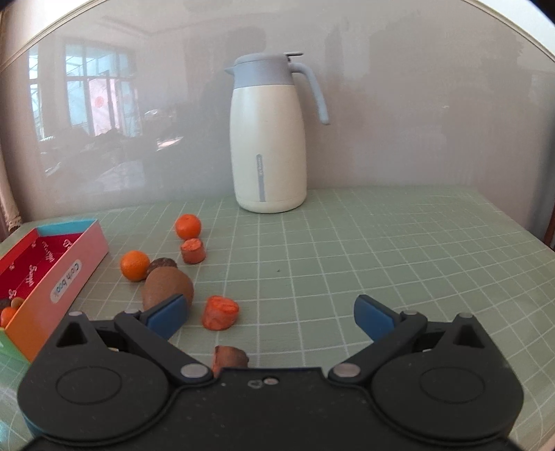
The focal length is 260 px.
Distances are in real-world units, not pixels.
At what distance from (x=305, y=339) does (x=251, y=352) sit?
0.158ft

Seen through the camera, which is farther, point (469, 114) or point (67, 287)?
point (469, 114)

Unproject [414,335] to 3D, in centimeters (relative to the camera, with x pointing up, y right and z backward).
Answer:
(-3.3, 4.7, -7.1)

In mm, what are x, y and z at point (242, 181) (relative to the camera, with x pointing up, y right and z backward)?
(90, -49, -421)

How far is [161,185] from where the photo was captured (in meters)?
0.536

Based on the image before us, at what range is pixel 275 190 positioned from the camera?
41.0cm

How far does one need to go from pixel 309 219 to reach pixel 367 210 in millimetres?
107

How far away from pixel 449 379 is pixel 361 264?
0.856 feet

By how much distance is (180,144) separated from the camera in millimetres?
497

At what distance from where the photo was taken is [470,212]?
39.9 centimetres

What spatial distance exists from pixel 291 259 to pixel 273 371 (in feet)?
0.858

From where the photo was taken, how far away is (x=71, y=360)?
0.157 ft

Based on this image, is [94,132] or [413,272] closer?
[413,272]

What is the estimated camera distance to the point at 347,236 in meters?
0.356

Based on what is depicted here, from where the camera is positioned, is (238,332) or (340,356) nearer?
(340,356)

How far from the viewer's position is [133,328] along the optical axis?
73 millimetres

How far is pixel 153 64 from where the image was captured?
40.9cm

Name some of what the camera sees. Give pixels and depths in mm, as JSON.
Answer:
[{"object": "white jug", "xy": [269, 153], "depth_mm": 383}]
